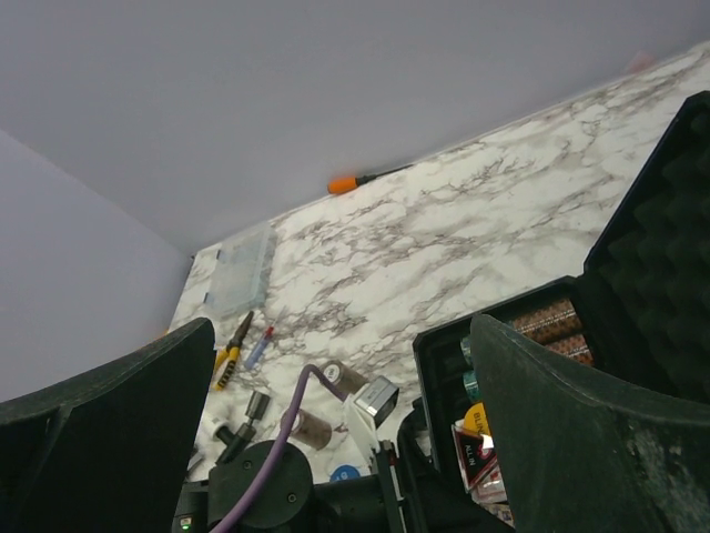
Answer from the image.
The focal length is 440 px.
<question>Would the spot at (6, 158) be more than 20 inches from the camera in this shot?</question>
<answer>yes</answer>
<question>Estimate how far from the lens the yellow disc is. (Unit: inches) Tell me briefly.</question>
<answer>19.0 inches, roughly.</answer>
